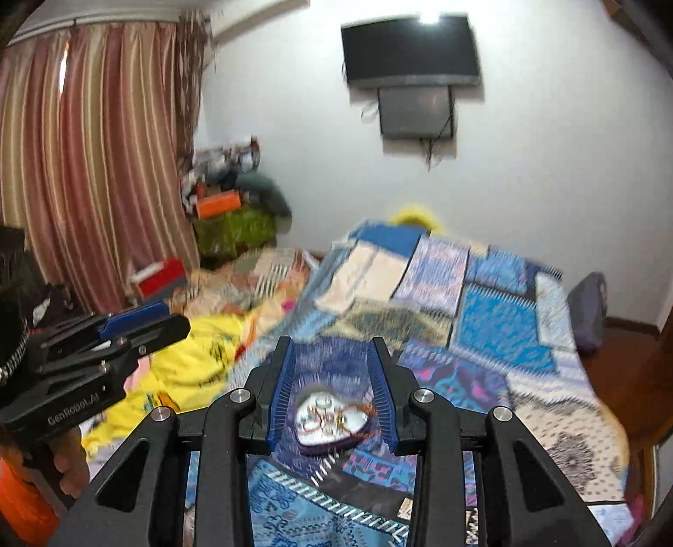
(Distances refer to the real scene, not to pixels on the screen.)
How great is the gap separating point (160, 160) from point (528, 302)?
2190 mm

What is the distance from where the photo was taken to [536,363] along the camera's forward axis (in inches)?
16.58

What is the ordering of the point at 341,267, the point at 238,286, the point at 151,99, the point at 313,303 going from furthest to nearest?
the point at 151,99 > the point at 238,286 > the point at 341,267 > the point at 313,303

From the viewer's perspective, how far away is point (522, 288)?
24.54 inches

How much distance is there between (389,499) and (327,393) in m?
0.171

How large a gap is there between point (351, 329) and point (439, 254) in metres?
0.440

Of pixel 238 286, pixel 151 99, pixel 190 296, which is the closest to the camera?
pixel 190 296

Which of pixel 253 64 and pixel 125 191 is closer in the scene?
pixel 125 191

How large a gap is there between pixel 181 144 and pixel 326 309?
2.002 meters

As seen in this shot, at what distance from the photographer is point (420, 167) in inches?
53.26

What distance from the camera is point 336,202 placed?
1.688 meters

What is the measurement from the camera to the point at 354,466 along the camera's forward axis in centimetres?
26.3

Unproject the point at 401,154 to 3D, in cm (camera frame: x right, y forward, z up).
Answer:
(37.0, 137.0, 67.1)

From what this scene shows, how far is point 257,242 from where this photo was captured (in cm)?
179.5

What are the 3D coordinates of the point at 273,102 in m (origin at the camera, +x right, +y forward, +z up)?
(-0.423, 1.539, 1.196)

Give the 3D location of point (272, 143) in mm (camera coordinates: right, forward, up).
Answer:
(-445, 1694, 922)

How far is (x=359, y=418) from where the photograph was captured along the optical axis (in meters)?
0.306

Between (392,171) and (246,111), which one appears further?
(246,111)

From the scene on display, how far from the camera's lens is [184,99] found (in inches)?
61.01

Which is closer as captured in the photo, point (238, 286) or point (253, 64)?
point (238, 286)

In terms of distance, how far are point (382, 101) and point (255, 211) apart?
3.552ft

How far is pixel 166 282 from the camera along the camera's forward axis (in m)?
1.121
